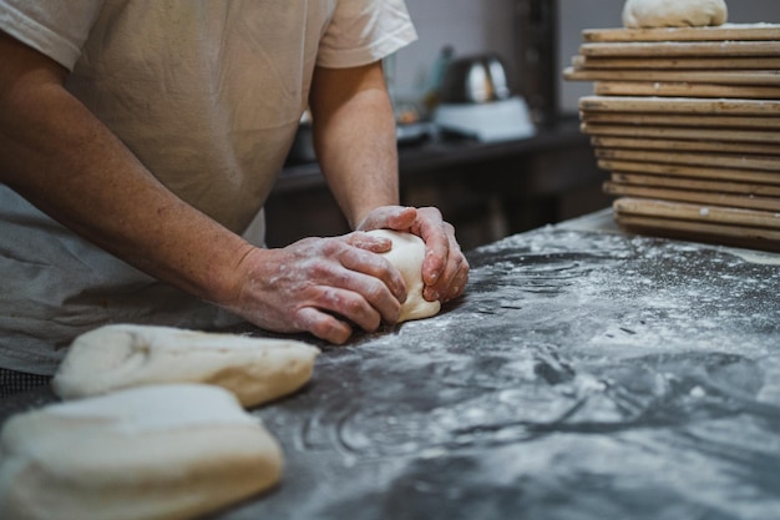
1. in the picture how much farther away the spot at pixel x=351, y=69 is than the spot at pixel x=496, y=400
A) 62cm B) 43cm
B
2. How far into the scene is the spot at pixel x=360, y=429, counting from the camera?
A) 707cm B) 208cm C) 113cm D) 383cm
C
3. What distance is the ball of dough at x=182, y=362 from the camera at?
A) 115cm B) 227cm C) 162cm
A
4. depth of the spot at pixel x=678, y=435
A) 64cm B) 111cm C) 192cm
B
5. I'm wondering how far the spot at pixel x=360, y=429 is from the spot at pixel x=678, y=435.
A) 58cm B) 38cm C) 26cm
C
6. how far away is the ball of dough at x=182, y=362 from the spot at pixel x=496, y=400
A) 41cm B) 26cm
B
